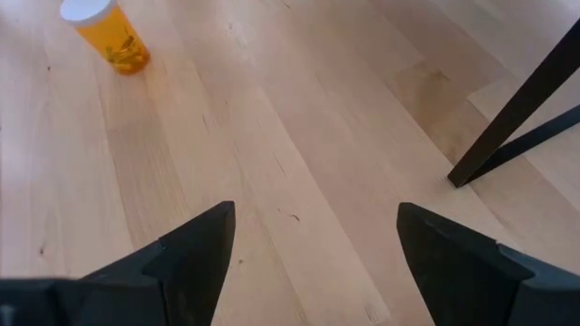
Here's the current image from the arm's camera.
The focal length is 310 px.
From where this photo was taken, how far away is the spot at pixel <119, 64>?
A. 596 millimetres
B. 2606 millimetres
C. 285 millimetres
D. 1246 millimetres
C
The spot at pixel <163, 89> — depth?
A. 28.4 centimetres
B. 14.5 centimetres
A
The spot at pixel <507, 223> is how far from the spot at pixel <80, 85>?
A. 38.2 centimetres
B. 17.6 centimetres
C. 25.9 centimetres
A
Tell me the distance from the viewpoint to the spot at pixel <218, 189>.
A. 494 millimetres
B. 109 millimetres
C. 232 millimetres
C
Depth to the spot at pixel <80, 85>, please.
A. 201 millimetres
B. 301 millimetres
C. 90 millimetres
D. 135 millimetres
B
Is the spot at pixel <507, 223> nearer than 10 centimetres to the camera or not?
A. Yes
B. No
B
